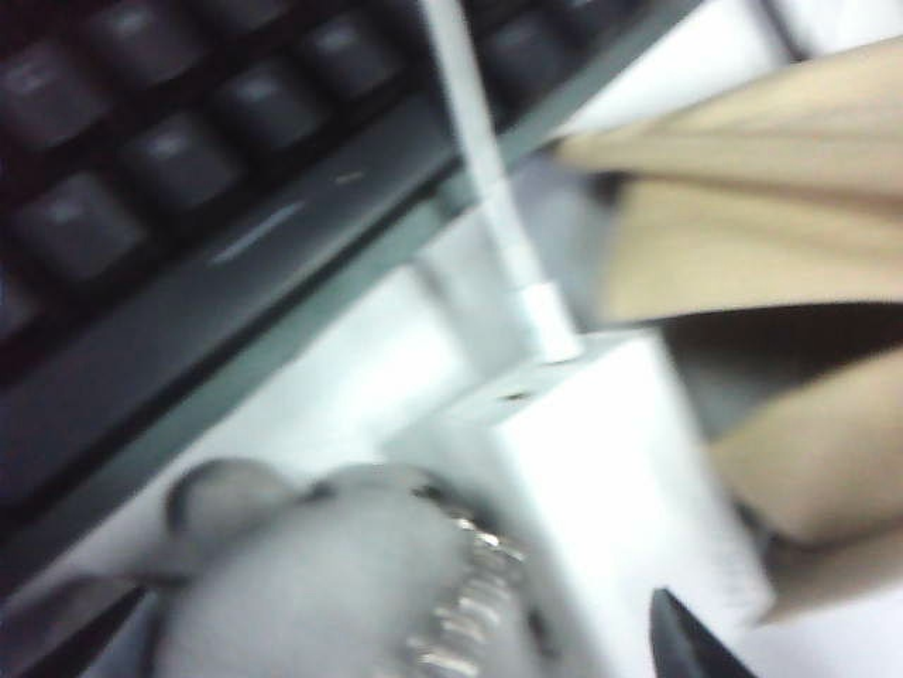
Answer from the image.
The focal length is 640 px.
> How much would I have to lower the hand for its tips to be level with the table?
The drop is 0.047 metres.
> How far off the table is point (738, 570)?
Its height is 0.033 metres.
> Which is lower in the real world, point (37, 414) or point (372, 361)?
It's point (372, 361).
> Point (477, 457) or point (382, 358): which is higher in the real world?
It's point (477, 457).
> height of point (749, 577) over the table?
It's 0.033 metres up.
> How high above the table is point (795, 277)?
Its height is 0.066 metres.
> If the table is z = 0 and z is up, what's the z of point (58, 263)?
Its height is 0.034 metres.
